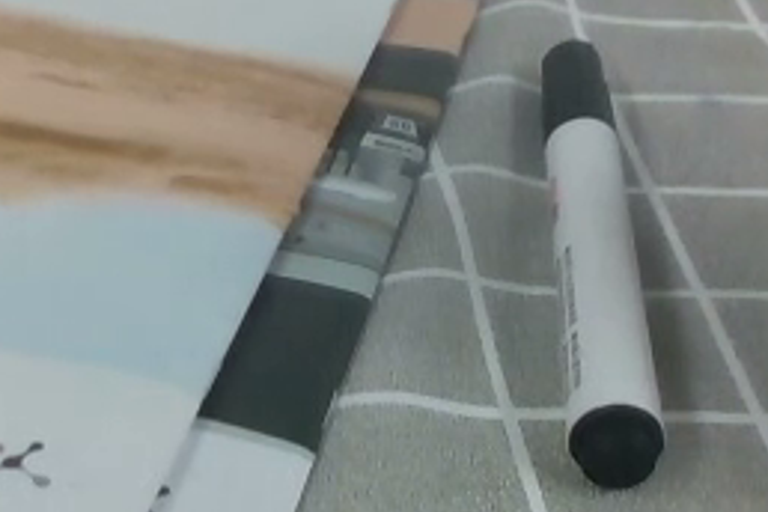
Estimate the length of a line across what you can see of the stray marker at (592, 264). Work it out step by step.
Actual size: about 1.4 cm
Endpoints: (559, 267), (636, 261)
Size in the image = sqrt((636 - 559)^2 + (267 - 261)^2) = 77 px
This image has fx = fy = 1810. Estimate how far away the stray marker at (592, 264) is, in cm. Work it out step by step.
Distance from the camera = focal length * actual size / size in the image = 1810 * 1.4 / 77 = 32.9 cm
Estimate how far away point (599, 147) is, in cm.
36.7
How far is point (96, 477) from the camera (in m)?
0.302
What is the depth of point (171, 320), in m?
0.335
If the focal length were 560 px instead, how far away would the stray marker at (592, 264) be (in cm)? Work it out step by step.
Distance from the camera = focal length * actual size / size in the image = 560 * 1.4 / 77 = 10.2 cm
